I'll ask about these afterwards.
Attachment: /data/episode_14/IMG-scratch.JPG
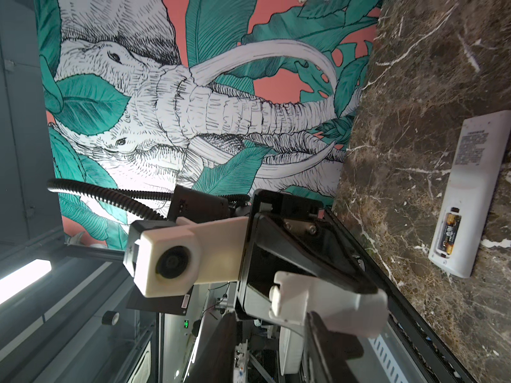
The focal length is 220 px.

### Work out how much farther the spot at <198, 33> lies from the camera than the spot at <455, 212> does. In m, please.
0.391

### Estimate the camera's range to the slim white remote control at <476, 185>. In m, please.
0.233

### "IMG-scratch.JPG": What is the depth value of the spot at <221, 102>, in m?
0.688

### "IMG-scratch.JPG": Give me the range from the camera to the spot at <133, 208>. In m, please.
0.159

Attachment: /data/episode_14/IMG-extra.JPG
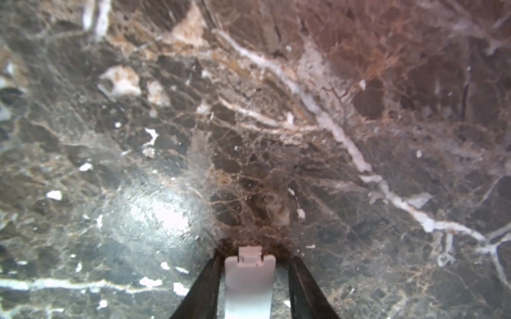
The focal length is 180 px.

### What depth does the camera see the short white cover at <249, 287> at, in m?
0.090

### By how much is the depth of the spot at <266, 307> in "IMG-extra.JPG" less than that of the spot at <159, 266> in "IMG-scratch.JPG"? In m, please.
0.032

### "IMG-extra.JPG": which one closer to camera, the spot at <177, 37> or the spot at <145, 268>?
spot at <177, 37>

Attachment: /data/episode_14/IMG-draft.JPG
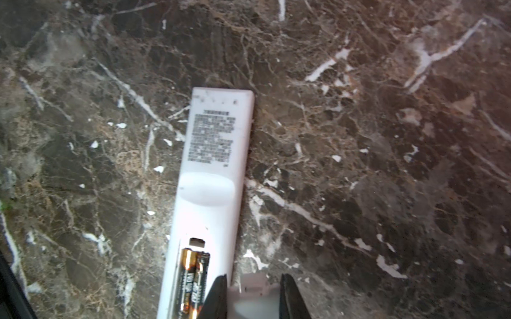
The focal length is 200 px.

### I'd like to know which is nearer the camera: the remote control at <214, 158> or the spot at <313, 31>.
remote control at <214, 158>

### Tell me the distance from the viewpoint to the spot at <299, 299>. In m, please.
0.072

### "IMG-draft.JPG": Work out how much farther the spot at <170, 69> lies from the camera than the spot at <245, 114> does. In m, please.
0.034

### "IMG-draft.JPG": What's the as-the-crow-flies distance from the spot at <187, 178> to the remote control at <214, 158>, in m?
0.025

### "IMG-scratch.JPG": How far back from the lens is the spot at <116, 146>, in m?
0.728

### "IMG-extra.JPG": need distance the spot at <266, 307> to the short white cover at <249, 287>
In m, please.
0.017

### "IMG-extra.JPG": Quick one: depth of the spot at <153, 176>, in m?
0.085

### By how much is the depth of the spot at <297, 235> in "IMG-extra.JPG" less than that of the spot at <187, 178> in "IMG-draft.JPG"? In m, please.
0.052

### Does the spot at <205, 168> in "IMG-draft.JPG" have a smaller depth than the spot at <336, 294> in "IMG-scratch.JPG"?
nope

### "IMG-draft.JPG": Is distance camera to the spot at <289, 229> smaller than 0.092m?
nope

